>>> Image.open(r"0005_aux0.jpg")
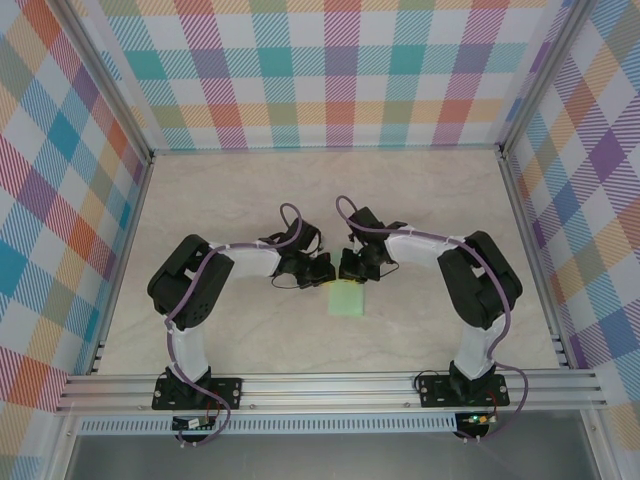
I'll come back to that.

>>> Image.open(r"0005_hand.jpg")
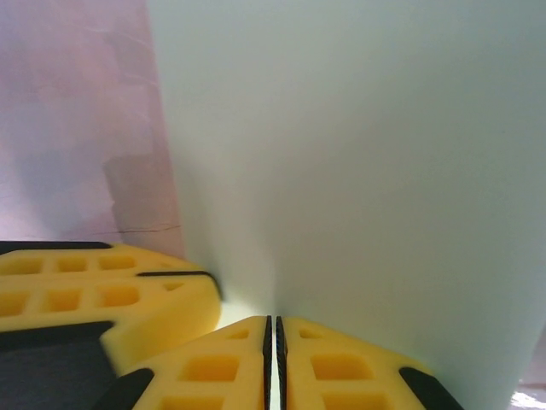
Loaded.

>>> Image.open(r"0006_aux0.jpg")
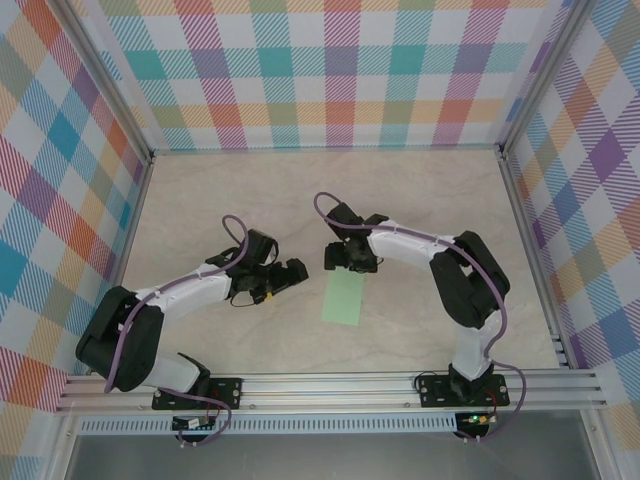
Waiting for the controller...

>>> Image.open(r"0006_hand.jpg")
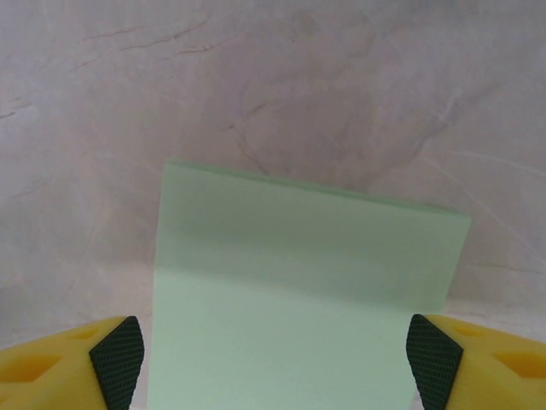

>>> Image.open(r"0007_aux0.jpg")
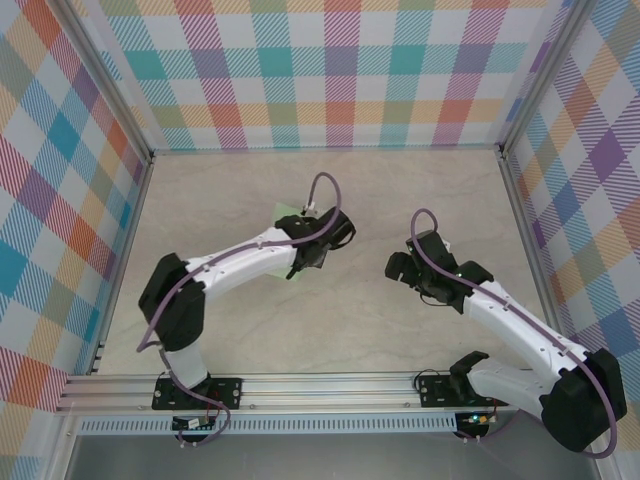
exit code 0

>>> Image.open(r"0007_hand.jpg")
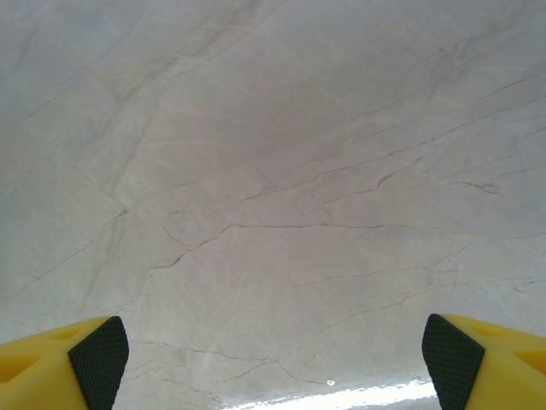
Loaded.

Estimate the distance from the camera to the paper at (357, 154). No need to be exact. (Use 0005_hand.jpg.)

7 cm

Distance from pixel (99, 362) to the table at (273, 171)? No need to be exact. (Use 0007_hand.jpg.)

14 cm

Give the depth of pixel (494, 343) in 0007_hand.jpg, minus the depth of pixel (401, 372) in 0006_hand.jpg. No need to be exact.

-4 cm

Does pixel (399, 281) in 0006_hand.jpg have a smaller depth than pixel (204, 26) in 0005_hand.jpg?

no

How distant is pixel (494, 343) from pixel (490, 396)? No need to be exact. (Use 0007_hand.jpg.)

1 cm

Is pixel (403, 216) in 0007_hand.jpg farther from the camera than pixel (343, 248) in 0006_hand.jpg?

yes

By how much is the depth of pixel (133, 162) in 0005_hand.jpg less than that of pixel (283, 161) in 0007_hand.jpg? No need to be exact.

10 cm

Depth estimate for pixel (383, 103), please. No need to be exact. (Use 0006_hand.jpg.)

10 cm

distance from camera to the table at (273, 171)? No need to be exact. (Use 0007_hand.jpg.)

21 cm

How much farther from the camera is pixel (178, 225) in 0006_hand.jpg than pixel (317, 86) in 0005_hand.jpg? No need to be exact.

4 cm

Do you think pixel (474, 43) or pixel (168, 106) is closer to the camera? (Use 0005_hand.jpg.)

pixel (474, 43)

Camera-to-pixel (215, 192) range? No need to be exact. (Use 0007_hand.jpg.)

22 cm

